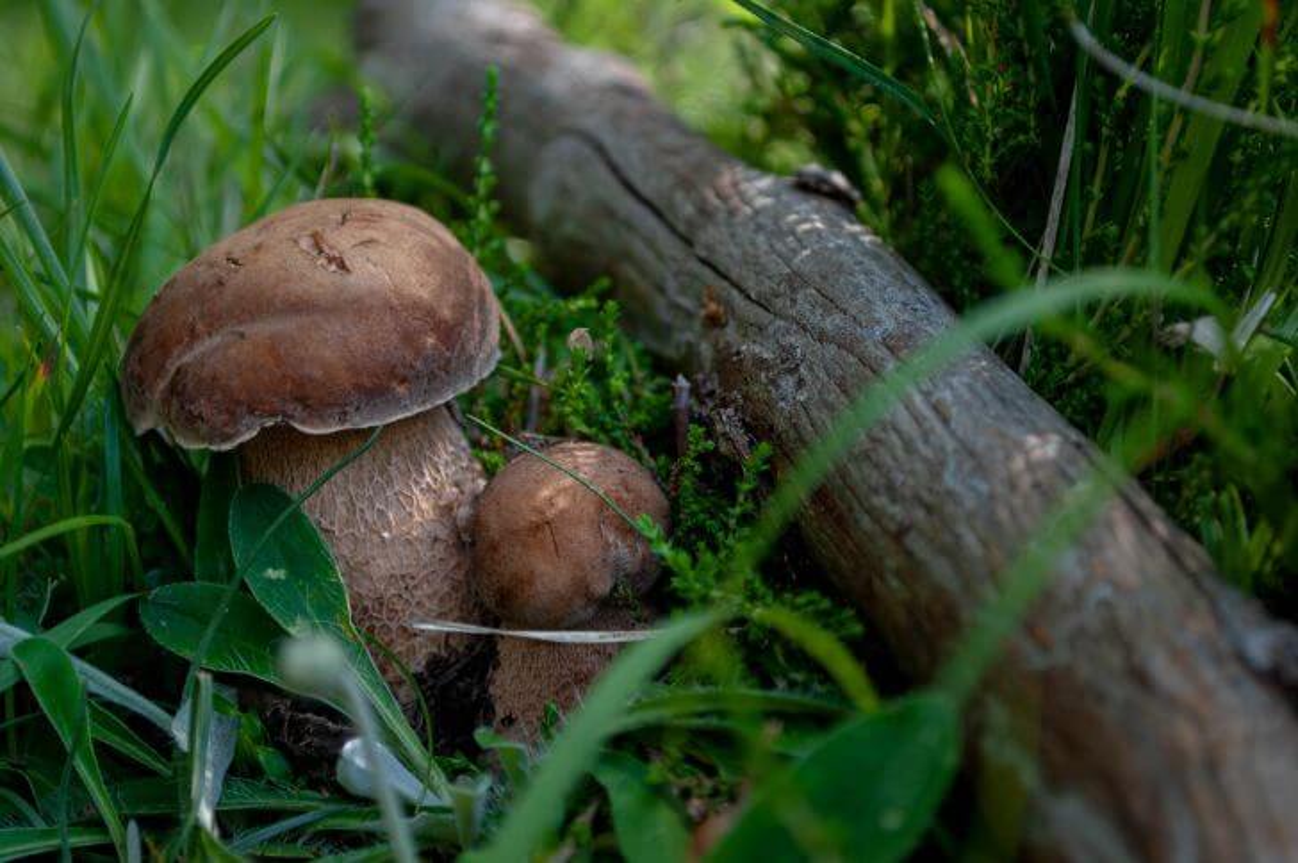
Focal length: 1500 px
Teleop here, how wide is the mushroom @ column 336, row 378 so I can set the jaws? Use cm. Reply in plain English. Approximately 8.3 centimeters.
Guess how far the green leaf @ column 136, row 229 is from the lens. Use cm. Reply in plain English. Roughly 33.7 centimeters from the viewpoint.
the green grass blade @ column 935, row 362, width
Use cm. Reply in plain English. 0.4 centimeters, roughly.
